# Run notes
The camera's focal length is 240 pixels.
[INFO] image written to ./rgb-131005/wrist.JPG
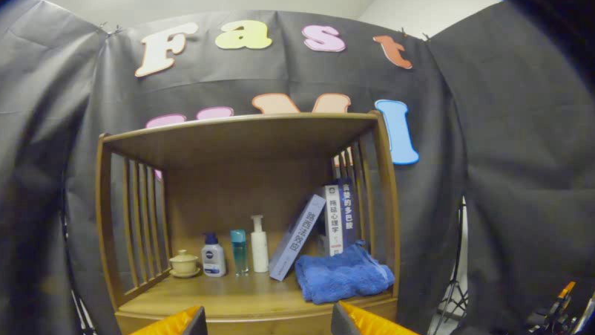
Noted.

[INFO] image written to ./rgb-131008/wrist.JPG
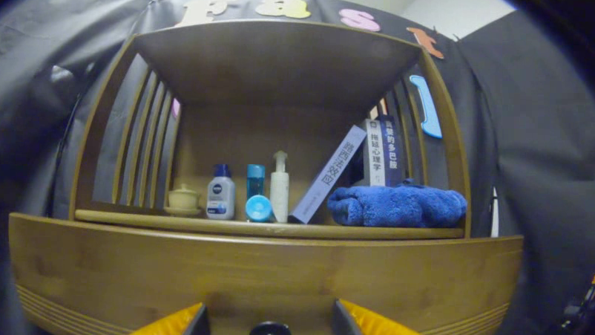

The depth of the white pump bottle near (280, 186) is 56.0 centimetres.
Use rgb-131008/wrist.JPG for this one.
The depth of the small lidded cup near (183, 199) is 48.4 centimetres.
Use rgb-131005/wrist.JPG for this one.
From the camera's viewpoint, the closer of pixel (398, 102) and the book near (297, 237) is the book near (297, 237).
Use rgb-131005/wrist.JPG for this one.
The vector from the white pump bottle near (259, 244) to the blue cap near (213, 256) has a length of 13.6 centimetres.
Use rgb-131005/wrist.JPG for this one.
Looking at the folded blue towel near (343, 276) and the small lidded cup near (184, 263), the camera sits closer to the folded blue towel.
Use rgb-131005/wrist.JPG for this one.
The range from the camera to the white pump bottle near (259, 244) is 64.1 centimetres.
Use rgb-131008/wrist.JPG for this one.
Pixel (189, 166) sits 60.8 centimetres from the camera.
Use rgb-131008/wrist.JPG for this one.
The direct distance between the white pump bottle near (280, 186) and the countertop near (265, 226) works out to 32.5 centimetres.
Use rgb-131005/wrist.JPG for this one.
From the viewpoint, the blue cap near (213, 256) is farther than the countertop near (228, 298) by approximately 17.8 centimetres.
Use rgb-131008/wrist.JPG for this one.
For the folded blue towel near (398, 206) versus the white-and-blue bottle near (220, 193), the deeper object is the white-and-blue bottle.
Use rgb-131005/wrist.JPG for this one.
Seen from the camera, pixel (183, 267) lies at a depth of 55.1 centimetres.
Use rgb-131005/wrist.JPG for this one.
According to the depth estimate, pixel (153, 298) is 37.3 centimetres from the camera.
